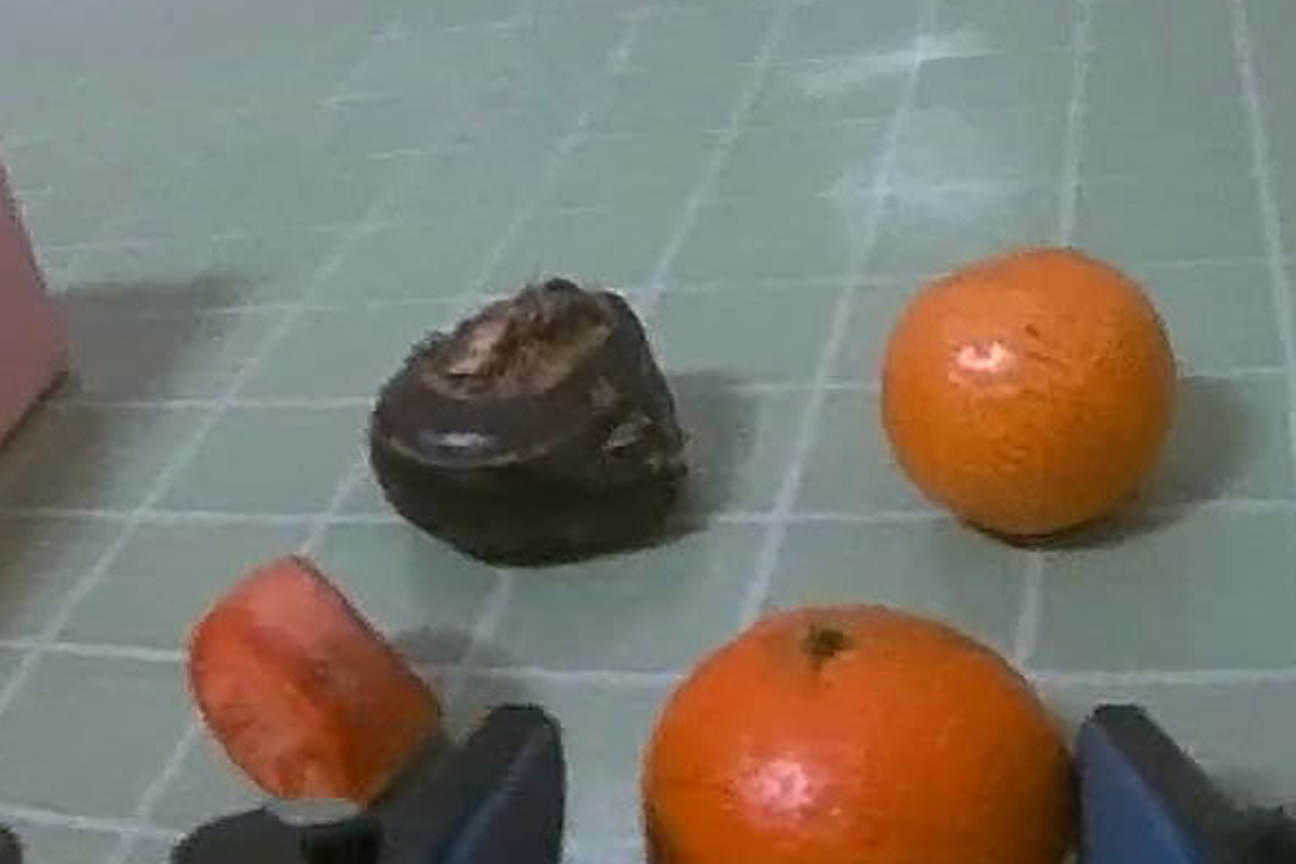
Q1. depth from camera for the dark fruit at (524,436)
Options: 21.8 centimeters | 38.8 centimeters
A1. 21.8 centimeters

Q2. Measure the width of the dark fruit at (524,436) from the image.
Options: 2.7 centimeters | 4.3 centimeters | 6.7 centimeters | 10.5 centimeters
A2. 4.3 centimeters

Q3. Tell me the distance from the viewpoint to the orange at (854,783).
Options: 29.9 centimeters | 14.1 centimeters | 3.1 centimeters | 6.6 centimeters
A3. 14.1 centimeters

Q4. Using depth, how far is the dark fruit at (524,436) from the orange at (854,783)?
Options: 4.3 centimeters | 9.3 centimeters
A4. 9.3 centimeters

